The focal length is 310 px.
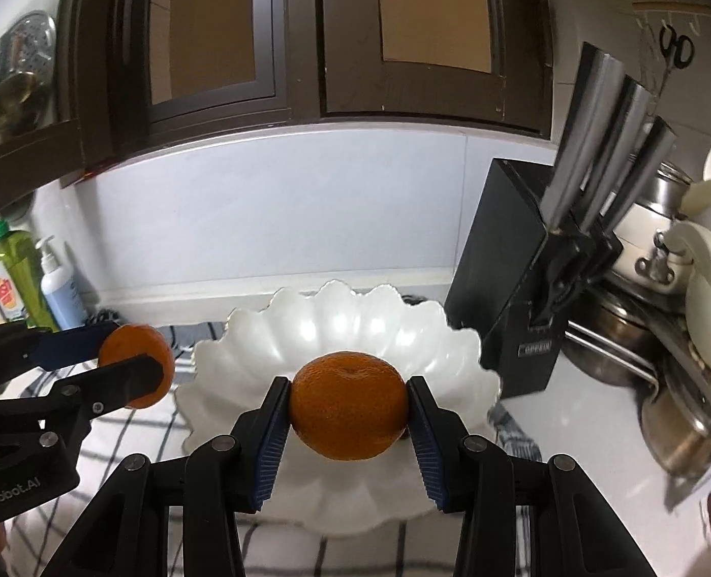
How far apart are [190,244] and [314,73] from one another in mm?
285

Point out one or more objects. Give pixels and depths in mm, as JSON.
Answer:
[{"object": "black knife block", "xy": [521, 275], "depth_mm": 224}]

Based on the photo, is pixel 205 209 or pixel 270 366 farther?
pixel 205 209

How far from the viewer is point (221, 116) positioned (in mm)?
418

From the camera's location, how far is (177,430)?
10.47 inches

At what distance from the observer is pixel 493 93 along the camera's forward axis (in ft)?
1.189

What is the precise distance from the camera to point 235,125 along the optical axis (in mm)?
407

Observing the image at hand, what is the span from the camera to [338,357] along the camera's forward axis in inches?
4.53

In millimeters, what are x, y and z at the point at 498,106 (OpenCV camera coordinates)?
(213, -272, 373)

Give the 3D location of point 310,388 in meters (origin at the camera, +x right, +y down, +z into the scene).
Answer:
(-0.016, 0.034, 0.104)

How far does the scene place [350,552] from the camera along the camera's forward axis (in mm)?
175

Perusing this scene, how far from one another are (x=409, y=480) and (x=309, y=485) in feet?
0.272

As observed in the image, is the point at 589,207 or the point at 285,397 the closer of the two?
the point at 285,397

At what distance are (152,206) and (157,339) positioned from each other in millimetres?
311

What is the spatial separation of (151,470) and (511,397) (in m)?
0.339

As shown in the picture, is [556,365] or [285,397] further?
[556,365]

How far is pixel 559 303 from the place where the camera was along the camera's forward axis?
23.8 centimetres

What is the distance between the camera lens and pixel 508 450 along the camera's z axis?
243mm
